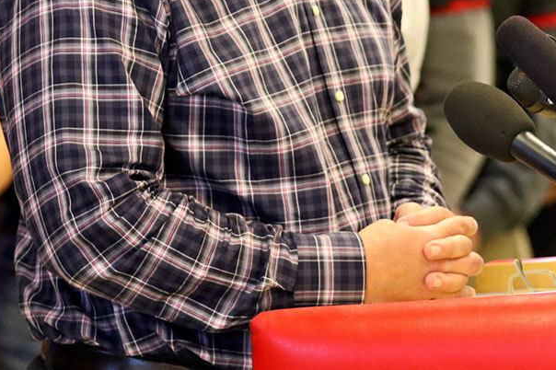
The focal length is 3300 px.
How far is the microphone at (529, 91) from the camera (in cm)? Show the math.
Edge pixels: (513, 69), (551, 110)
Physical size across the view ≈ 5.9 cm
Size in pixels = √((551 − 513)² + (110 − 69)²) = 56 px
Distance = focal length × physical size / size in pixels = 3300 × 5.9 / 56 = 347.7 cm
